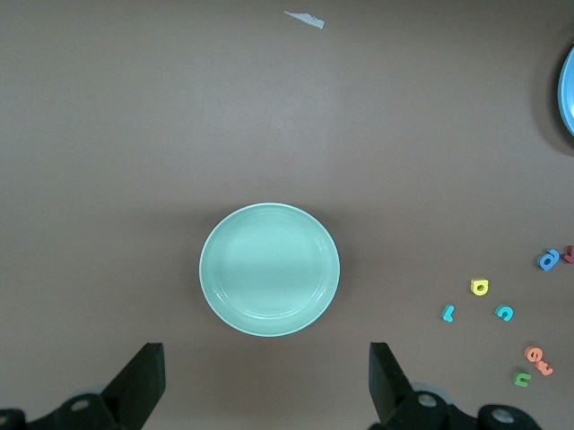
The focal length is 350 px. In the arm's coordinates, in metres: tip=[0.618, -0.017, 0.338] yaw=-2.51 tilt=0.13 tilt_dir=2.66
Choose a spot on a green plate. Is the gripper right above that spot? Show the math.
Green plate: at (269, 269)
Going straight down, the gripper lands at: (269, 215)
Gap right in the picture ≈ -0.002 m
Gap up in the picture ≈ -0.080 m
Picture right, in the arm's axes = (cos(yaw), sin(yaw)) = (cos(-2.51), sin(-2.51)) = (-0.807, -0.590)
Picture up, in the arm's axes = (-sin(yaw), cos(yaw)) = (0.590, -0.807)
Move = gap right · picture right + gap up · picture up = -0.002 · (-0.807, -0.590) + (-0.080) · (0.590, -0.807) = (-0.046, 0.066) m
Goal = tip + move = (0.618, -0.017) + (-0.046, 0.066) = (0.572, 0.049) m
Length of the move = √((-0.046)² + 0.066²) = 0.080 m
Lined up (within 0.02 m)? 0.080 ≥ 0.02, so no
